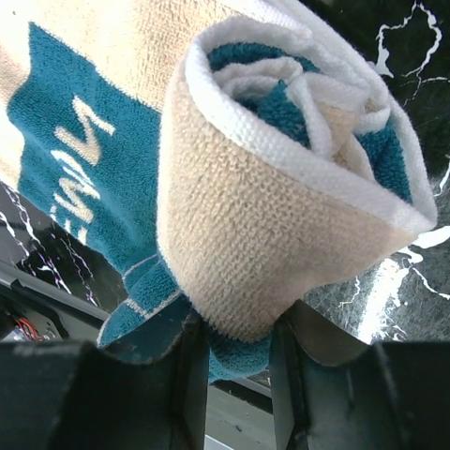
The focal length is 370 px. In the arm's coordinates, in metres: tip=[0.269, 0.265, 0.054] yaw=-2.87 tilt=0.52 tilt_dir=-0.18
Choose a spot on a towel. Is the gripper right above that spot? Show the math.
Towel: pixel (215, 142)
Spot straight below the gripper: (281, 218)
Error right in the image ≈ 0.013 m (measured parallel to the ground, though from here the point appears left of the landing spot)
Error up in the image ≈ 0.074 m
Image right, in the arm's axes = (cos(yaw), sin(yaw)) = (cos(-2.87), sin(-2.87)) = (-0.963, -0.268)
Image up, in the arm's axes = (-sin(yaw), cos(yaw)) = (0.268, -0.963)
Move = error right · image right + error up · image up = 0.013 · (-0.963, -0.268) + 0.074 · (0.268, -0.963) = (0.007, -0.075) m
Goal = tip + move = (0.269, 0.265) + (0.007, -0.075) = (0.276, 0.190) m
Length of the move = √(0.007² + (-0.075)²) = 0.075 m
Lined up (within 0.02 m)? 0.075 ≥ 0.02, so no
